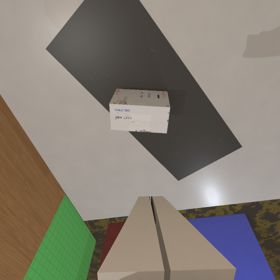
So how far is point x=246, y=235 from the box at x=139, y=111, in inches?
62.8 inches
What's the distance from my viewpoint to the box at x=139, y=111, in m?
0.389 metres
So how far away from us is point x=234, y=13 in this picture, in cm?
37.2 centimetres
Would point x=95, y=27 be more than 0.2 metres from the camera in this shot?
yes
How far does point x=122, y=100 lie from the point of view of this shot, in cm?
40.0 centimetres
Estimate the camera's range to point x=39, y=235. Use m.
0.743 metres
